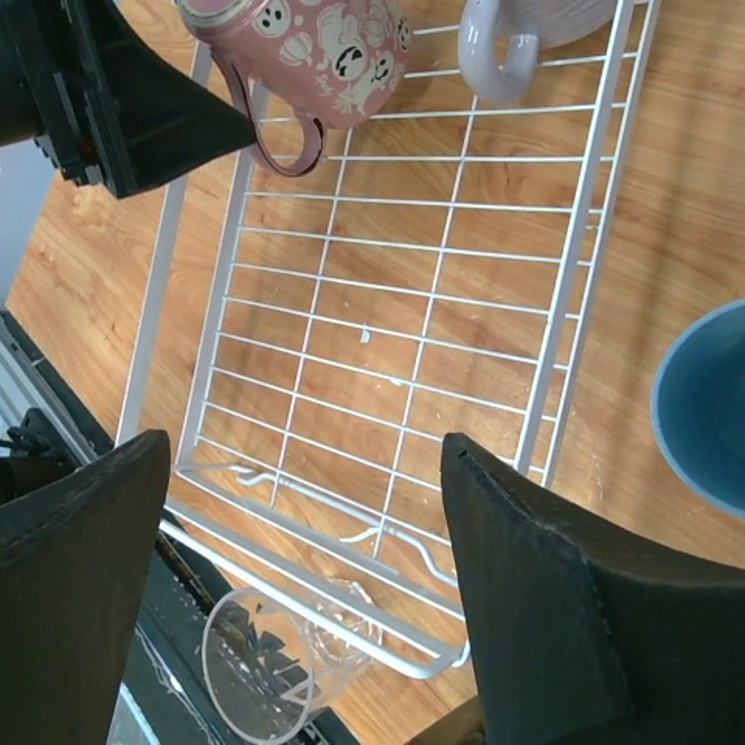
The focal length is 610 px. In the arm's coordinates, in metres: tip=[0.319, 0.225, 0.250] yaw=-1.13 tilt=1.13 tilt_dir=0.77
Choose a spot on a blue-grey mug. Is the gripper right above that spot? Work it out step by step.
Blue-grey mug: pixel (742, 384)
Going straight down, the gripper lands at: (555, 458)
Error right in the image ≈ 0.091 m
Error up in the image ≈ 0.034 m
Image right, in the arm's axes = (cos(yaw), sin(yaw)) = (cos(-1.13), sin(-1.13)) = (0.427, -0.904)
Image up, in the arm's axes = (-sin(yaw), cos(yaw)) = (0.904, 0.427)
Move = error right × image right + error up × image up = 0.091 × (0.427, -0.904) + 0.034 × (0.904, 0.427) = (0.070, -0.068) m
Target = tip + move = (0.319, 0.225) + (0.070, -0.068) = (0.389, 0.157) m
Length of the move = √(0.070² + (-0.068)²) = 0.098 m
Lined up (within 0.02 m)? 0.098 ≥ 0.02, so no
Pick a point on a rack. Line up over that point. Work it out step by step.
Rack: pixel (401, 301)
Going straight down, the gripper lands at: (555, 458)
Error right in the image ≈ -0.096 m
Error up in the image ≈ 0.106 m
Image right, in the arm's axes = (cos(yaw), sin(yaw)) = (cos(-1.13), sin(-1.13)) = (0.427, -0.904)
Image up, in the arm's axes = (-sin(yaw), cos(yaw)) = (0.904, 0.427)
Move = error right × image right + error up × image up = -0.096 × (0.427, -0.904) + 0.106 × (0.904, 0.427) = (0.055, 0.132) m
Target = tip + move = (0.319, 0.225) + (0.055, 0.132) = (0.374, 0.357) m
Length of the move = √(0.055² + 0.132²) = 0.143 m
Lined up to begin with (within 0.02 m)? 0.143 ≥ 0.02, so no
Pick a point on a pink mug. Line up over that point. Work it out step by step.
Pink mug: pixel (331, 58)
Going straight down, the gripper lands at: (555, 458)
Error right in the image ≈ -0.077 m
Error up in the image ≈ 0.216 m
Image right, in the arm's axes = (cos(yaw), sin(yaw)) = (cos(-1.13), sin(-1.13)) = (0.427, -0.904)
Image up, in the arm's axes = (-sin(yaw), cos(yaw)) = (0.904, 0.427)
Move = error right × image right + error up × image up = -0.077 × (0.427, -0.904) + 0.216 × (0.904, 0.427) = (0.162, 0.162) m
Target = tip + move = (0.319, 0.225) + (0.162, 0.162) = (0.481, 0.387) m
Length of the move = √(0.162² + 0.162²) = 0.229 m
Lined up to begin with (within 0.02 m)? 0.229 ≥ 0.02, so no
